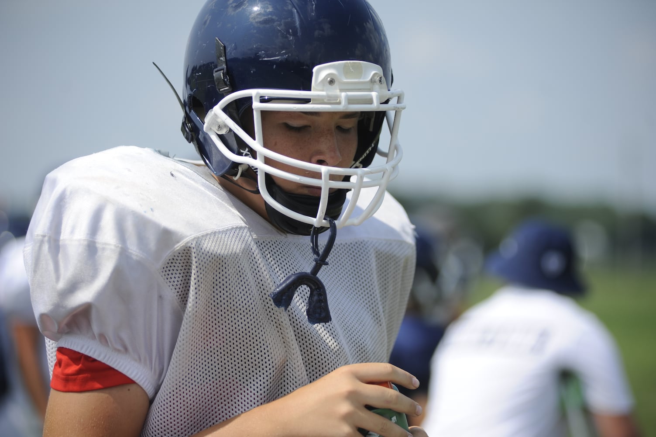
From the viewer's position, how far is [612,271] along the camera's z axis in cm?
6606

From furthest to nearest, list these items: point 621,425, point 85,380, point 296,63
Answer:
point 621,425 → point 296,63 → point 85,380

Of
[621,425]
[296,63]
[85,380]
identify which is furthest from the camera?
[621,425]

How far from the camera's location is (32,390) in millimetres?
7992

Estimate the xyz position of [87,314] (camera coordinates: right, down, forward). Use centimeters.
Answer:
(-48, 19, 264)

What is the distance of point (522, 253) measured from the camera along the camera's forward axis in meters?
7.89

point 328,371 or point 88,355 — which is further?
point 328,371

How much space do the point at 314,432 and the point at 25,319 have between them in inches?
217

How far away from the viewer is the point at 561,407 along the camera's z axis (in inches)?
262

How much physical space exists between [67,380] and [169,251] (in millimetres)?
344

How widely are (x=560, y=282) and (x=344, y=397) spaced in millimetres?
5152

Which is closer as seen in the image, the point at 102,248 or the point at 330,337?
the point at 102,248

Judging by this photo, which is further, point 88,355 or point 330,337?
point 330,337

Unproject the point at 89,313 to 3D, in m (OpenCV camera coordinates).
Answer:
(-0.48, 0.19, 2.63)

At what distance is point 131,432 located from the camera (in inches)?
105

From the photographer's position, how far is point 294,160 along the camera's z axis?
290 cm

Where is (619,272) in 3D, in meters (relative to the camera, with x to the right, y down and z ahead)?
(14.09, 2.60, 63.34)

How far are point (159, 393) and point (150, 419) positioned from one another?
64 mm

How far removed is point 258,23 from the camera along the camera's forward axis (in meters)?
3.16

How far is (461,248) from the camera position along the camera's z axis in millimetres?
25453

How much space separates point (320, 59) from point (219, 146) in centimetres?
32

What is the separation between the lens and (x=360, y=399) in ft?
8.62

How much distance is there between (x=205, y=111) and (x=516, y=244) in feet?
16.5
